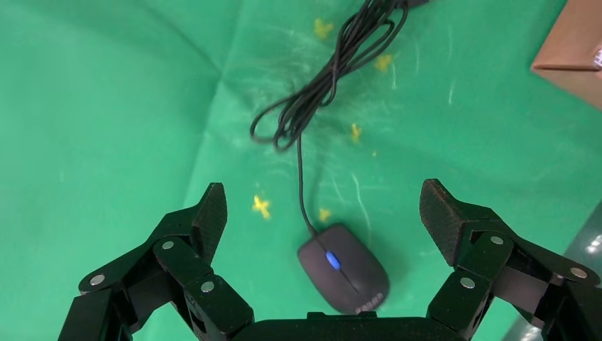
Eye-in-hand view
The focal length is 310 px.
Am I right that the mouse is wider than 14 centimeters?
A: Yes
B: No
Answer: B
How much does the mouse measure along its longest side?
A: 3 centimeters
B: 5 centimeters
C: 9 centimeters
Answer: C
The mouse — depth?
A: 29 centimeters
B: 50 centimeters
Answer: A
